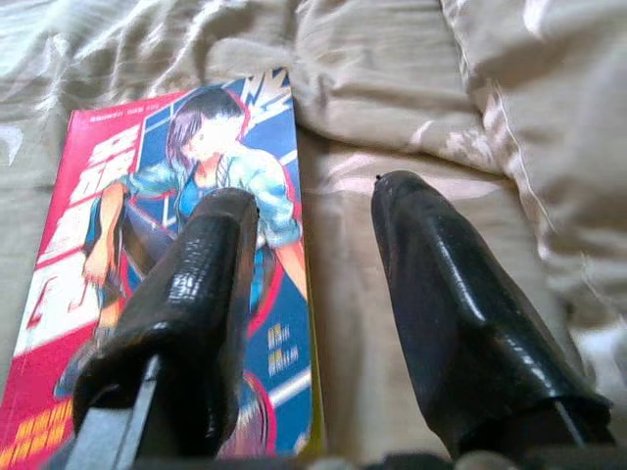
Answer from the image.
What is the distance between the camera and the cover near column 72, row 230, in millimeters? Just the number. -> 202
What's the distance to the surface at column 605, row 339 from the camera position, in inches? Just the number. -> 5.1
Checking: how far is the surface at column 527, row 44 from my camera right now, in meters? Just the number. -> 0.160
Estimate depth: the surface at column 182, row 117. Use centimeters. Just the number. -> 22.5
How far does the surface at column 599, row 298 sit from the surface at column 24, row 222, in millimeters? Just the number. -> 269
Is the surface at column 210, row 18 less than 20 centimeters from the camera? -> no
